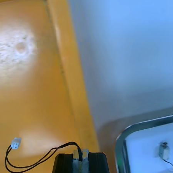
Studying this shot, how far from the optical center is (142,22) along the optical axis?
0.651 feet

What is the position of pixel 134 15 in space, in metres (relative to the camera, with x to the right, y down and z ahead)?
(0.062, -0.092, 0.195)

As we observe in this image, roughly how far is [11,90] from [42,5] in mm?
116

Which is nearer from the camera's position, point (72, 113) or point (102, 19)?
point (102, 19)

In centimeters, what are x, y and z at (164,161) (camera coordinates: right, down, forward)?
(13.3, 12.9, 25.8)

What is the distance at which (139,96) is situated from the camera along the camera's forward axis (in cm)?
22.5

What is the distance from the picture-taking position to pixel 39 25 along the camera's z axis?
18.5 centimetres

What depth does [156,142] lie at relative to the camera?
0.247 metres

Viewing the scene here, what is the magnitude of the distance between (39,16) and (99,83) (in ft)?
0.379

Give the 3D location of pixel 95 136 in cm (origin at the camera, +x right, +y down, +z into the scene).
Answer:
(1.0, 5.3, 16.0)

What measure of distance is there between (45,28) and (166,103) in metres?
0.204

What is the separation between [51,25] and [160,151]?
253 millimetres

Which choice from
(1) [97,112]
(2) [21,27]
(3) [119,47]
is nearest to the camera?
(2) [21,27]

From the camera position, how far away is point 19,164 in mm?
232

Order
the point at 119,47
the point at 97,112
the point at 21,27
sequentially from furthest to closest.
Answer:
the point at 97,112 > the point at 119,47 > the point at 21,27

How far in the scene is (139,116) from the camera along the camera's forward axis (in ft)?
0.764

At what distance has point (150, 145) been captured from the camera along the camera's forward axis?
247 mm

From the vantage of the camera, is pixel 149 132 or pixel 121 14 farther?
pixel 149 132

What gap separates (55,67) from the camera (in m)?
0.200

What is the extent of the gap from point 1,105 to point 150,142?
0.235 m

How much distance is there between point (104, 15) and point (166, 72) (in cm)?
11.8

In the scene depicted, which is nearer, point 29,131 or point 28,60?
point 28,60

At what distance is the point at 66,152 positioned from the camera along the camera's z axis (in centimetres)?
23.5
